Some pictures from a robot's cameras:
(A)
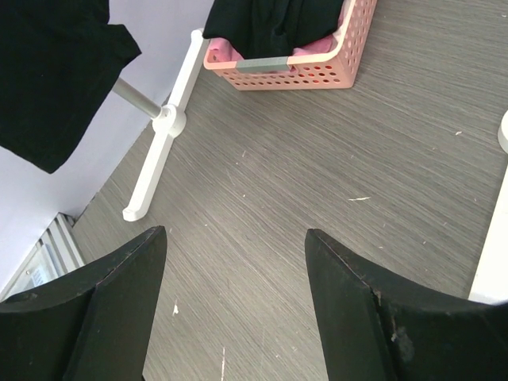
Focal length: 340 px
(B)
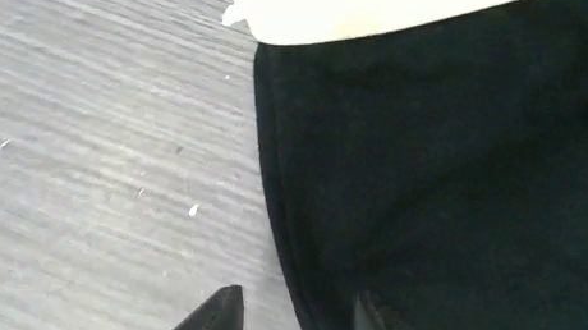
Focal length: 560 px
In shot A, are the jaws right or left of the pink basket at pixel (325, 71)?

Left

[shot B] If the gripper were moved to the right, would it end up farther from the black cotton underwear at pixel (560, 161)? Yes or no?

No

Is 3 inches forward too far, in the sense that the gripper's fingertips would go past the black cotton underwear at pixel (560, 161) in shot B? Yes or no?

Yes

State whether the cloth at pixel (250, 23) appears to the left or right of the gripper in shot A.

Right

